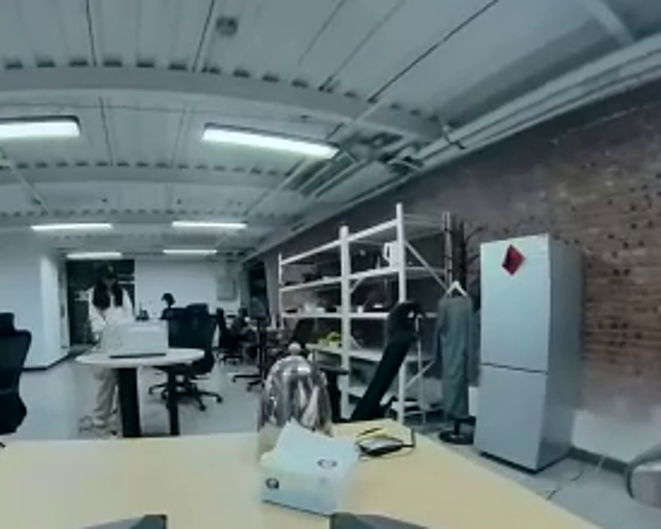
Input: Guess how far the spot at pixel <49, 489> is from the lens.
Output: Around 0.411 meters
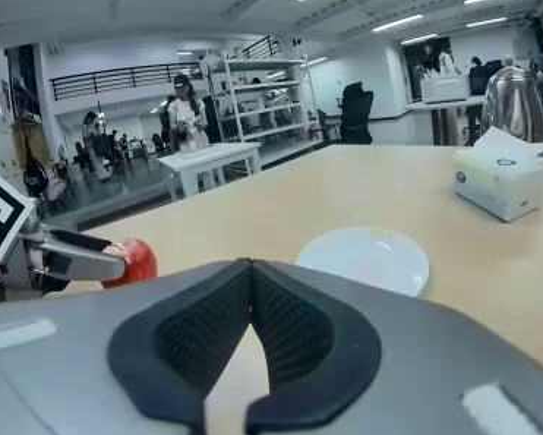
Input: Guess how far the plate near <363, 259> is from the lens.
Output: Around 0.270 meters
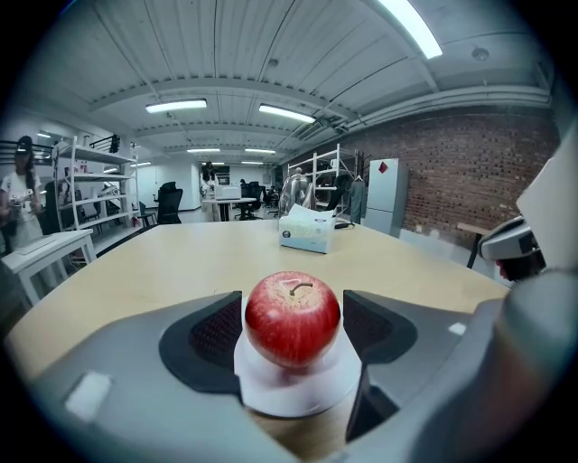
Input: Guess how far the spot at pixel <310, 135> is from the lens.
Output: Around 3.463 meters
